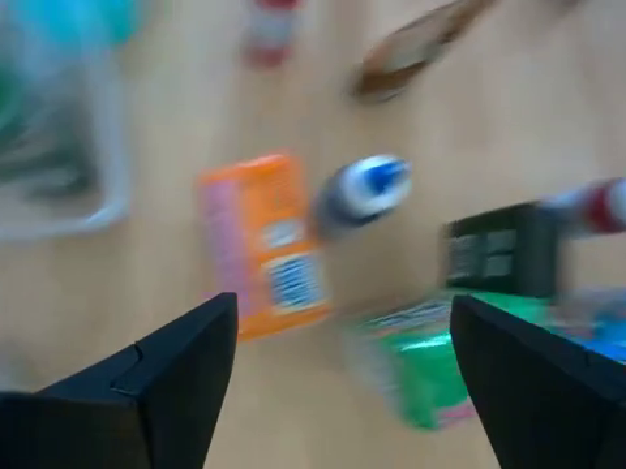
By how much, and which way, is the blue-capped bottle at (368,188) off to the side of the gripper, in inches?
0.8 inches right
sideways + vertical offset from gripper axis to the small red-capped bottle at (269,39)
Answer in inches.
1.3 inches left, 3.3 inches up
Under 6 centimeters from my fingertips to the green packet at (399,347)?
no
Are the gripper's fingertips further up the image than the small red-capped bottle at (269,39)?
no
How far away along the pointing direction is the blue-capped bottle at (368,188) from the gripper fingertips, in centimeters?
about 10.4 centimeters
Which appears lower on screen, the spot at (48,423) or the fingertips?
the spot at (48,423)
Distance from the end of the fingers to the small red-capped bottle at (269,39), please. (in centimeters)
about 22.5 centimeters
